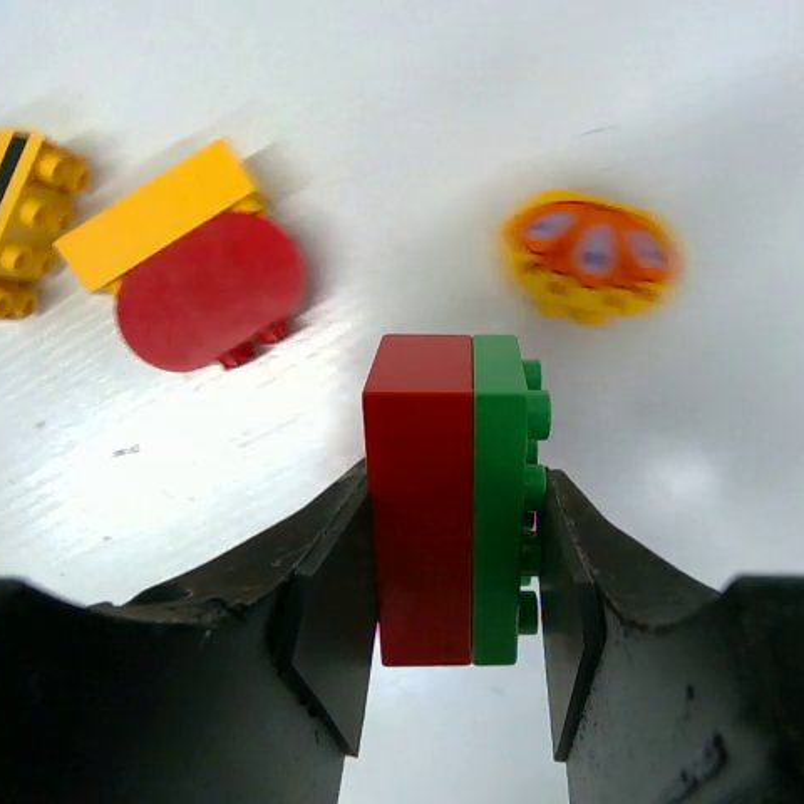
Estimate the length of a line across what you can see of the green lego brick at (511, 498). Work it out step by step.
True span ≈ 7.0 cm
Opposite edges: (511, 337), (511, 664)
Apparent span = 664 - 337 = 327 px
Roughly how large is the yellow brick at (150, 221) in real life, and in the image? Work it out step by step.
True span ≈ 6.3 cm
Opposite edges: (72, 268), (242, 166)
Apparent span = sqrt((242 - 72)^2 + (268 - 166)^2) = 198 px
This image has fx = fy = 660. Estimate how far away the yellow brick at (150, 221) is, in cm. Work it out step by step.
Distance = focal length * true span / apparent span = 660 * 6.3 / 198 = 21.0 cm
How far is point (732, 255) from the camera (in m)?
0.27
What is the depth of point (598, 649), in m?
0.07
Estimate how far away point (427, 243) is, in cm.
25.2
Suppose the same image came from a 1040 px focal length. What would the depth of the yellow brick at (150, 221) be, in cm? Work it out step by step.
Distance = focal length * true span / apparent span = 1040 * 6.3 / 198 = 33.1 cm
